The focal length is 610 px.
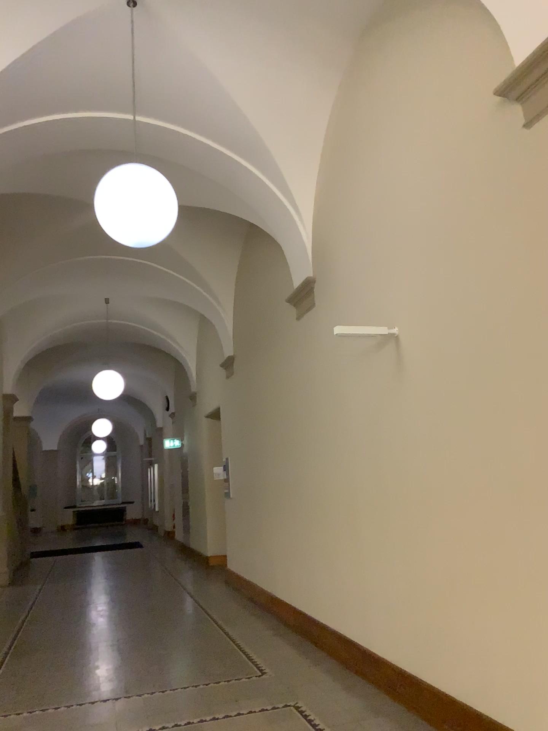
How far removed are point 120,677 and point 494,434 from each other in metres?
3.38

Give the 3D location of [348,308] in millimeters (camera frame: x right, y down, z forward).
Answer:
(597, -389, 4797)

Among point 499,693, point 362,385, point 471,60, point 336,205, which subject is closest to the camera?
point 499,693

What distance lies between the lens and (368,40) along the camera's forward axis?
447cm

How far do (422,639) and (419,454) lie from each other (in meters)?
1.14

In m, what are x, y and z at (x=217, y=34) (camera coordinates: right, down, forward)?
(-0.40, -2.33, 4.37)

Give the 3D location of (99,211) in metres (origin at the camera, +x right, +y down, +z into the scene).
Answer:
(-1.02, -0.86, 3.56)

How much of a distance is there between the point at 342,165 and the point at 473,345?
7.50 ft

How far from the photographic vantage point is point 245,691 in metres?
4.24

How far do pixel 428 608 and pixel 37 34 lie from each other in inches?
178

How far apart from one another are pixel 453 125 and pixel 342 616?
12.0 ft

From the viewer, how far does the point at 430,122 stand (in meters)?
3.61

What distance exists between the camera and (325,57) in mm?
4695

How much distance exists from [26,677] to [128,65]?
15.3ft

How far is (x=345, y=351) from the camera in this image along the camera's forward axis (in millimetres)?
4887

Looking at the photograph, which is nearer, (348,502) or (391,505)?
(391,505)

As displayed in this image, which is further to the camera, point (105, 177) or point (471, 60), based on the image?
point (105, 177)

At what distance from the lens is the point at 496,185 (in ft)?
9.95

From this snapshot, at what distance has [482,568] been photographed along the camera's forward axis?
10.4 feet

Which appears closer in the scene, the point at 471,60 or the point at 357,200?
the point at 471,60

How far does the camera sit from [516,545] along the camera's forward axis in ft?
9.55

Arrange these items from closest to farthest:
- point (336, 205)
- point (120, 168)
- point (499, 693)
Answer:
point (499, 693), point (120, 168), point (336, 205)

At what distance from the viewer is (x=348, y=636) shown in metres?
4.66
